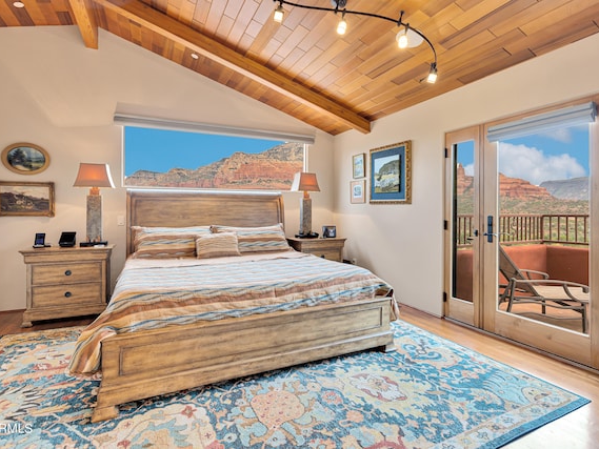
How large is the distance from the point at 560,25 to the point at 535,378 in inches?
104

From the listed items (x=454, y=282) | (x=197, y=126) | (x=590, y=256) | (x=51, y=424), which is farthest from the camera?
(x=197, y=126)

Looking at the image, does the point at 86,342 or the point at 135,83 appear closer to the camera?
the point at 86,342

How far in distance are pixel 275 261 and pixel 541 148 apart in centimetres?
269

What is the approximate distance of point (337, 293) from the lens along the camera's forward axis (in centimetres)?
264

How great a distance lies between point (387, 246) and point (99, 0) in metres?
4.32

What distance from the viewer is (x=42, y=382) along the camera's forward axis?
2235mm

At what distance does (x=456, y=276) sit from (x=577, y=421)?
1799mm

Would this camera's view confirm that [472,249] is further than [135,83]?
No

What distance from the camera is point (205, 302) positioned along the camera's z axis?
2.19 metres

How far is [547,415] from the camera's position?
192cm

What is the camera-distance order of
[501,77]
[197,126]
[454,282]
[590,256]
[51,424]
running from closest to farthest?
[51,424] < [590,256] < [501,77] < [454,282] < [197,126]

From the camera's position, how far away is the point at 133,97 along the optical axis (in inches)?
163

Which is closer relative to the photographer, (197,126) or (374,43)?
(374,43)

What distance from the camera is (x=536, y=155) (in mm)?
2869

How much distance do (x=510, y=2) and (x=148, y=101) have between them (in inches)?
159

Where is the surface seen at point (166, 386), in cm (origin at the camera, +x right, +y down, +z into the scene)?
(-86, 105, 203)

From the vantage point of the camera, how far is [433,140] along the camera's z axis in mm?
3751

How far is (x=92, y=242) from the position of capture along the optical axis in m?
3.63

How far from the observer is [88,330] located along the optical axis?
1.90 meters

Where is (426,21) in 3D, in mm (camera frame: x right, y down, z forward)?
(1072, -1714, 2683)

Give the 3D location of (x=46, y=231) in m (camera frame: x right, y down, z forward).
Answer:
(-3.10, 0.09, 3.82)

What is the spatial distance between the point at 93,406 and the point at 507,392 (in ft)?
8.94
